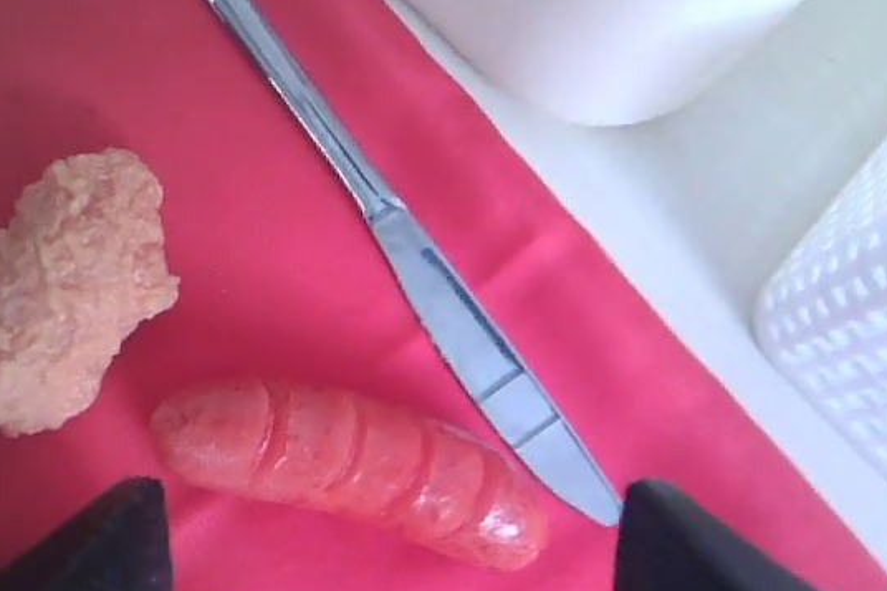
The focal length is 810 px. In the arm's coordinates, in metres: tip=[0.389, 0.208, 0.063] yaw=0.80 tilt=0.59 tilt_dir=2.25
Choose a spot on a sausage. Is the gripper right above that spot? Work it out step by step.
Sausage: pixel (346, 464)
Spot straight below the gripper: (367, 525)
Error right in the picture ≈ -0.005 m
Error up in the picture ≈ 0.013 m
Picture right, in the arm's axes = (cos(yaw), sin(yaw)) = (cos(0.80), sin(0.80)) = (0.697, 0.717)
Picture up, in the arm's axes = (-sin(yaw), cos(yaw)) = (-0.717, 0.697)
Move = error right × picture right + error up × picture up = -0.005 × (0.697, 0.717) + 0.013 × (-0.717, 0.697) = (-0.013, 0.005) m
New position = tip + move = (0.389, 0.208) + (-0.013, 0.005) = (0.376, 0.213) m
Distance to move = √((-0.013)² + 0.005²) = 0.014 m
Lined up (within 0.02 m)? 0.014 < 0.02, so yes
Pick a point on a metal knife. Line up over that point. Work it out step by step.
Metal knife: pixel (427, 300)
Spot straight below the gripper: (367, 525)
Error right in the picture ≈ 0.016 m
Error up in the picture ≈ 0.057 m
Picture right, in the arm's axes = (cos(yaw), sin(yaw)) = (cos(0.80), sin(0.80)) = (0.697, 0.717)
Picture up, in the arm's axes = (-sin(yaw), cos(yaw)) = (-0.717, 0.697)
Move = error right × picture right + error up × picture up = 0.016 × (0.697, 0.717) + 0.057 × (-0.717, 0.697) = (-0.030, 0.051) m
New position = tip + move = (0.389, 0.208) + (-0.030, 0.051) = (0.359, 0.259) m
Distance to move = √((-0.030)² + 0.051²) = 0.059 m
Lined up before the move (within 0.02 m)? 0.059 ≥ 0.02, so no
